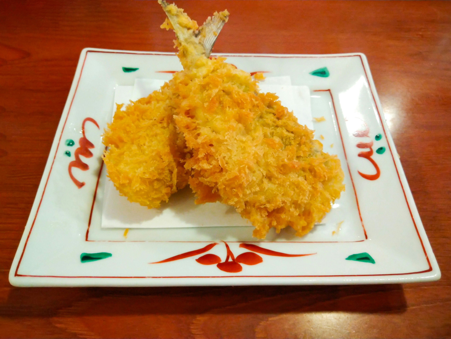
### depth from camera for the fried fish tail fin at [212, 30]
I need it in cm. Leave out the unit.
18.3

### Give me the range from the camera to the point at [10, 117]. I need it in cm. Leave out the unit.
23.5

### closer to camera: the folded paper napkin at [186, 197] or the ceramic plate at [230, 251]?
ceramic plate

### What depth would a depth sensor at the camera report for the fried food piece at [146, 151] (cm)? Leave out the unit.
18.4

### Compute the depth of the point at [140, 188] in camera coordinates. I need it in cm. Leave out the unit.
17.7

